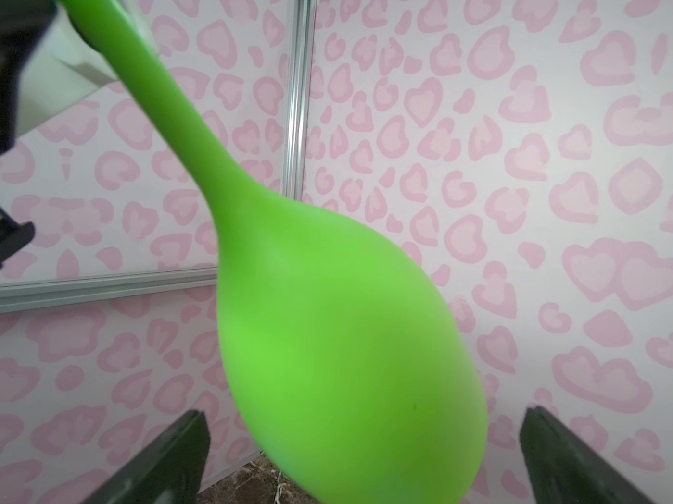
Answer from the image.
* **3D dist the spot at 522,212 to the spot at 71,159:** 65.3 centimetres
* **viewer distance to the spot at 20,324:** 49.1 centimetres
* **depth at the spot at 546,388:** 42.7 centimetres
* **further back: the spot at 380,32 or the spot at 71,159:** The spot at 380,32
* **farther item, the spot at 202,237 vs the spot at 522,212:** The spot at 202,237
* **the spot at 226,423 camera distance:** 75.0 centimetres
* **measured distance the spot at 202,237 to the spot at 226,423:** 39.8 centimetres
